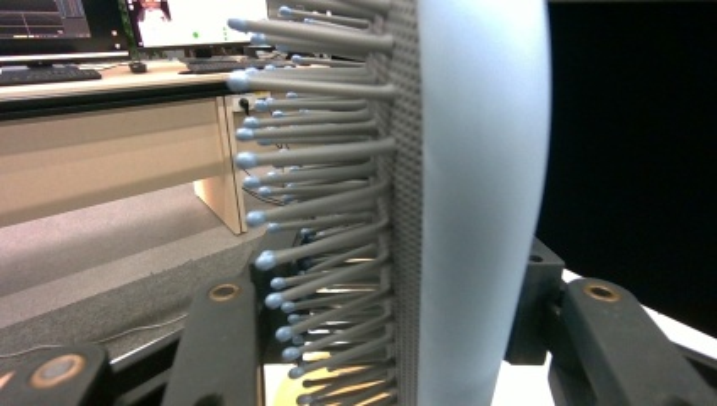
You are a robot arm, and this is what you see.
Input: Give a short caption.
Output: Brush held in a gripper
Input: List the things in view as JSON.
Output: ["hairbrush", "gripper fingers", "desk", "monitors", "keyboards", "computer mouse", "cable", "carpeted floor"]
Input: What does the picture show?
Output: A robot gripper holds a light blue brush with grey bristles up close, with a desk, keyboards and monitors in the background.
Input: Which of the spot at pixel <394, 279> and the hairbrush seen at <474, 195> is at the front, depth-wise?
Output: hairbrush seen at <474, 195>
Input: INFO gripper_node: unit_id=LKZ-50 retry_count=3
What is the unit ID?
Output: LKZ-50
